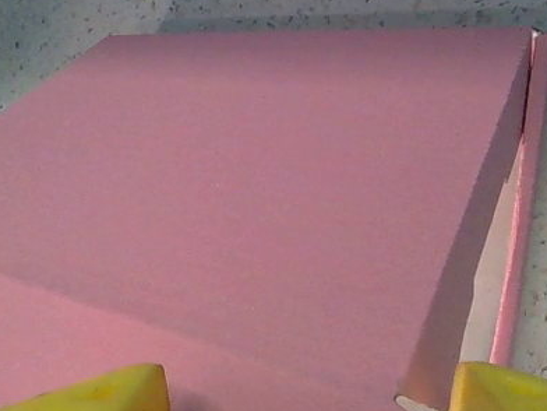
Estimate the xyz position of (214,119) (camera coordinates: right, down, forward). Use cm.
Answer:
(-1.8, -2.7, 17.2)

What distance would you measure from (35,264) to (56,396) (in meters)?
0.068

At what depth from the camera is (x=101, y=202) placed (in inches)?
6.08

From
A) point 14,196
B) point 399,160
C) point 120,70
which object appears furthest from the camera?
point 120,70

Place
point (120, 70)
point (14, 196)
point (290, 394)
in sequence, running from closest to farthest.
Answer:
1. point (290, 394)
2. point (14, 196)
3. point (120, 70)

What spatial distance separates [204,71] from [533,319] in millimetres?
146

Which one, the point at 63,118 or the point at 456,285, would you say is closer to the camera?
the point at 456,285

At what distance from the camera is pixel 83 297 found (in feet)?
0.416

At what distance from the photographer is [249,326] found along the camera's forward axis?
4.23 inches

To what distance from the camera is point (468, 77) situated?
0.152m

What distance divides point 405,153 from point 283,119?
0.136 feet

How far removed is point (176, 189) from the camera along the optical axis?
149 mm

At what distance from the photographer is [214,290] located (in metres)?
0.117

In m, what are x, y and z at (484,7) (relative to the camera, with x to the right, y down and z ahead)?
(0.079, -0.074, 0.198)

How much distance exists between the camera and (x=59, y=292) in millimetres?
130

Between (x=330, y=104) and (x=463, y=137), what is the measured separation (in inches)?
1.70

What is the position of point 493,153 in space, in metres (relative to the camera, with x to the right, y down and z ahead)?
(0.054, -0.013, 0.131)

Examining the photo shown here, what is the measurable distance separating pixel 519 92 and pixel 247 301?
0.327 ft

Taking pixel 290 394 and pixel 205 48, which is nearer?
pixel 290 394

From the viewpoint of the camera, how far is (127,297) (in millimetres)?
123

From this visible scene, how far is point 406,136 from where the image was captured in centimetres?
13.9

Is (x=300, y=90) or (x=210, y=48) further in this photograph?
(x=210, y=48)
